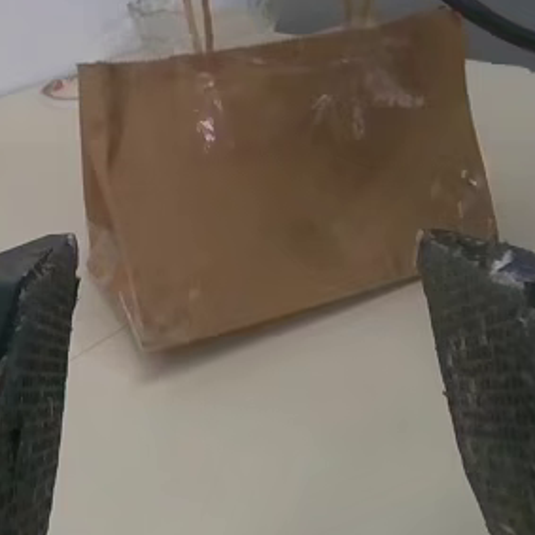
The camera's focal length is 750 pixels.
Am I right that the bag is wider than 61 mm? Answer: yes
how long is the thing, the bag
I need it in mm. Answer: 199 mm
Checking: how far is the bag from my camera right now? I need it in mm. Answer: 341 mm
